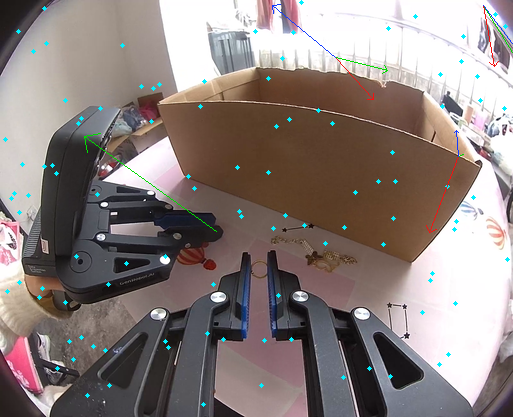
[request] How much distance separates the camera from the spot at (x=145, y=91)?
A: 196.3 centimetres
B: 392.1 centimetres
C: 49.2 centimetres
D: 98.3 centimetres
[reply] D
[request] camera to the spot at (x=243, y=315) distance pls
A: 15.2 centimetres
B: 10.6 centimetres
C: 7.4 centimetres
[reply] C
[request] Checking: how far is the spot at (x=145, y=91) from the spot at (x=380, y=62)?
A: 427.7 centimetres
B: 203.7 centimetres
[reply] B
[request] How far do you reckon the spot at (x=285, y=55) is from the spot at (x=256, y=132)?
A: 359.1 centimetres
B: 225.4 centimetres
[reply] B
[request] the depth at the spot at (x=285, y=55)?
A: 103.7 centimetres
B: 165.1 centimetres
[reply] B
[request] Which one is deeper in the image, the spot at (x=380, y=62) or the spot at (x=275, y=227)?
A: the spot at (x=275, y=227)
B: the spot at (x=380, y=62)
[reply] B
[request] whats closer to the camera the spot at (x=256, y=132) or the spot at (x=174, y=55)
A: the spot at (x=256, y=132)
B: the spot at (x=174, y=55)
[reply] A
